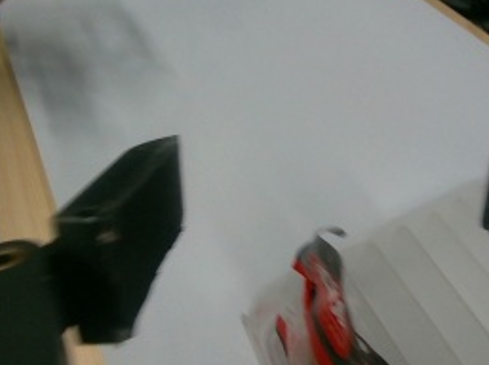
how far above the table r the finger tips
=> roughly 21.2 centimetres
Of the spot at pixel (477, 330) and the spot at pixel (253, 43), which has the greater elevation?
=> the spot at pixel (477, 330)
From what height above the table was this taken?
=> roughly 30.2 centimetres
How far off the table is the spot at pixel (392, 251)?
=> roughly 3.6 centimetres
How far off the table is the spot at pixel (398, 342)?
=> roughly 3.7 centimetres
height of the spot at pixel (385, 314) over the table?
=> roughly 3.7 centimetres
